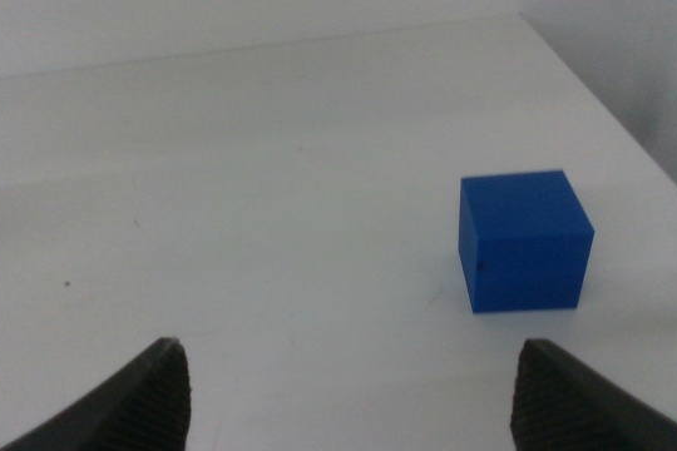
- tool tip to the blue cube along axis: 14 cm
- the blue cube lateral side: right
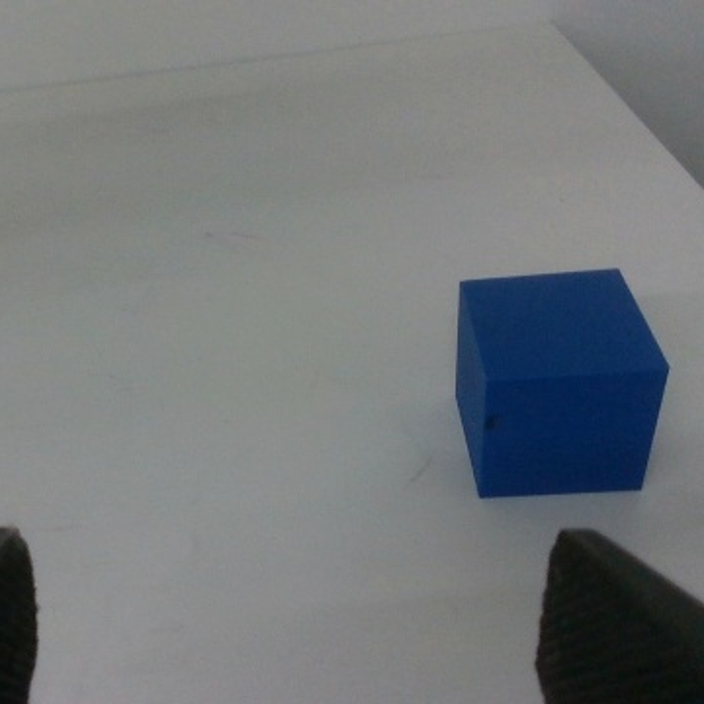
- tool tip to the blue cube along axis: 14 cm
- the blue cube lateral side: right
